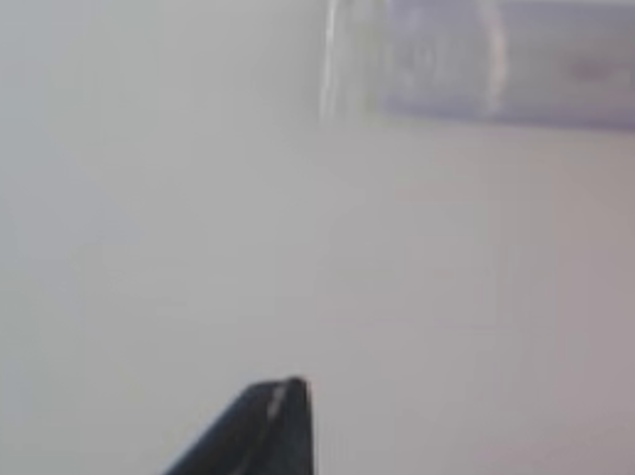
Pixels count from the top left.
What is the distance between the camera and point 592,390 in centimeters? Just the number.
31.9

Distance of point 425,167 from the lens in centimeters? Just the number.
33.0

How far is point 452,326 located from point 579,277 in centimeters? Just the number.
3.7

How far is point 579,277 from where the picture was taken in centimeters? Just the number.
32.2

Can you tell how far point 516,221 is from the camera in centimeters? Just the number.
32.5

Is point 452,326 less than 20 cm out from the lens?
no

